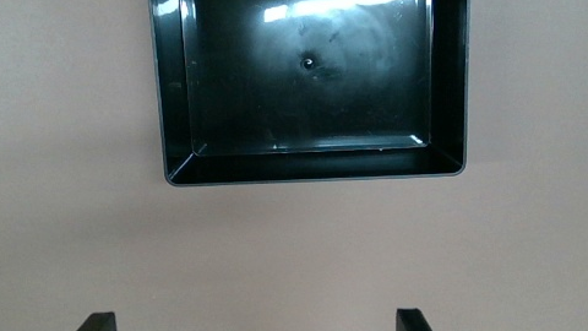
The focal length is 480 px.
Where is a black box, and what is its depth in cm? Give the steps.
Position in the image: (451, 58)
Edges: (156, 68), (467, 55)
Size in pixels = √((467 − 156)² + (68 − 55)²) = 311 px
Actual size ≈ 32.4 cm
Depth = focal length × actual size / size in pixels = 480 × 32.4 / 311 = 50.0 cm
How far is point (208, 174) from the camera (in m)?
0.535
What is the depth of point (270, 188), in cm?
61.6
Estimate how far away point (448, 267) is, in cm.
63.3
